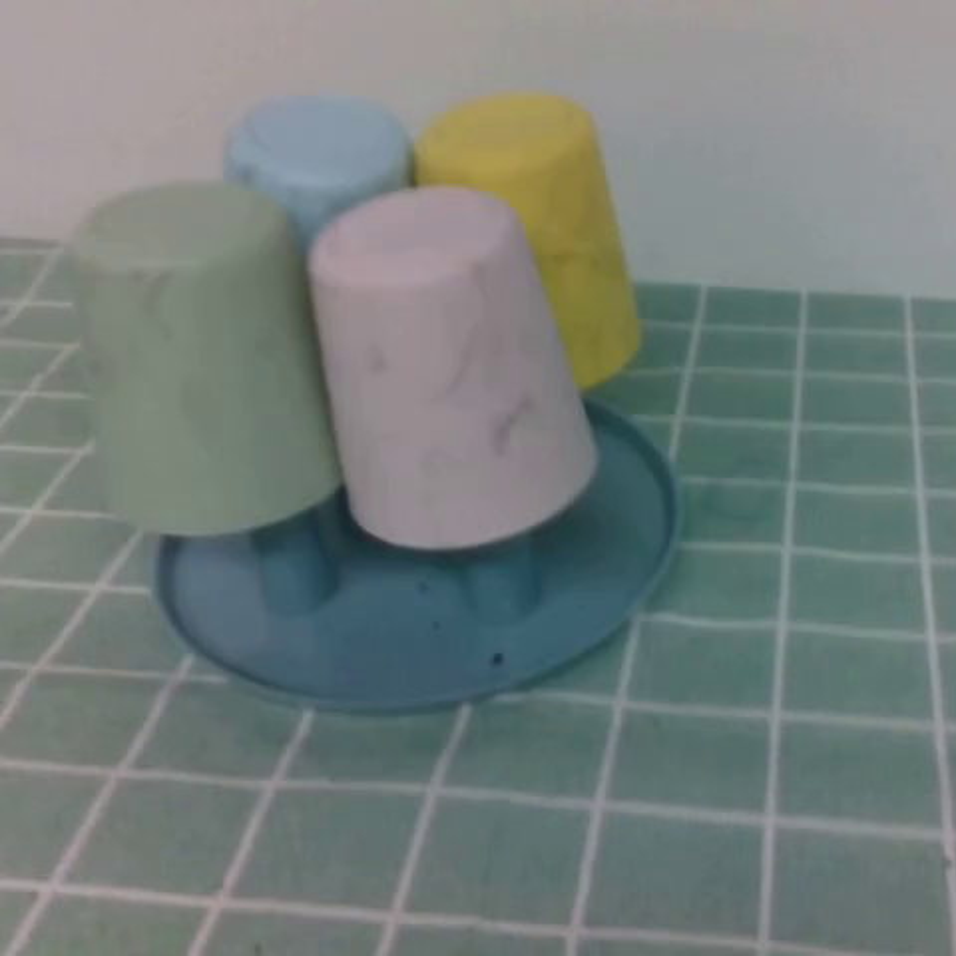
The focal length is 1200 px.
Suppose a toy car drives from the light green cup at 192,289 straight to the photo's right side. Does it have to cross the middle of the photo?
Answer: yes
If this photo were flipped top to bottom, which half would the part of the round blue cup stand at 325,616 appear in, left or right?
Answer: left
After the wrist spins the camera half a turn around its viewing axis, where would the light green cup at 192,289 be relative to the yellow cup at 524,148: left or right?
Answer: right
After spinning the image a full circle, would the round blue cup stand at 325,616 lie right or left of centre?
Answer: left
